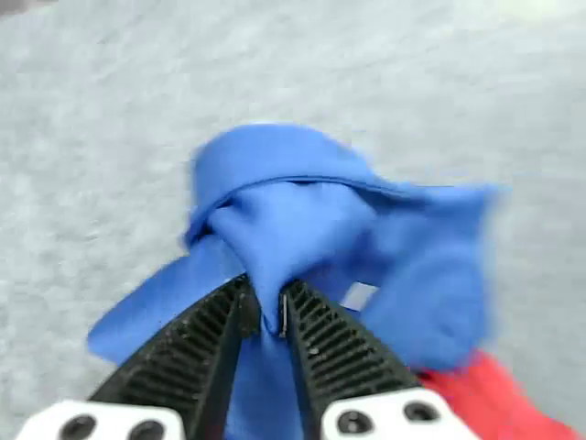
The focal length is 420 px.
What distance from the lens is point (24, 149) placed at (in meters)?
0.243

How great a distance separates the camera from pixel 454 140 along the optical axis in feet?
0.861

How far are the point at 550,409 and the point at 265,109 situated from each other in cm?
24.4

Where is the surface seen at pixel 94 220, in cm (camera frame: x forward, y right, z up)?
(24.0, -10.8, -0.3)

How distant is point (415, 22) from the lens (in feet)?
0.920

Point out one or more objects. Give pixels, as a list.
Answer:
- red shirt (499, 403)
- blue shirt (320, 221)

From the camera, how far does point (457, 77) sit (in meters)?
0.269

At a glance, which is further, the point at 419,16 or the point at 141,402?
the point at 419,16

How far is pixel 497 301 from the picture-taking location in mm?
251

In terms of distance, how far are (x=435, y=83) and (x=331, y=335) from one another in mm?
222

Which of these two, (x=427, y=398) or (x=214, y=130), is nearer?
(x=427, y=398)

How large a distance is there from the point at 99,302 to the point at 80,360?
0.032 metres

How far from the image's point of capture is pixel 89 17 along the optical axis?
0.264 meters

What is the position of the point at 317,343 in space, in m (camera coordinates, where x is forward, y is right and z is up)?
(0.099, 0.008, -0.031)

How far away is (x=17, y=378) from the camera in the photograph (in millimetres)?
222

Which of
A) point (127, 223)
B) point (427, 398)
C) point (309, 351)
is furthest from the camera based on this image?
point (127, 223)

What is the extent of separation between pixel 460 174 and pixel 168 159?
0.588 feet

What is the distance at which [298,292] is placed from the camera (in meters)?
0.125
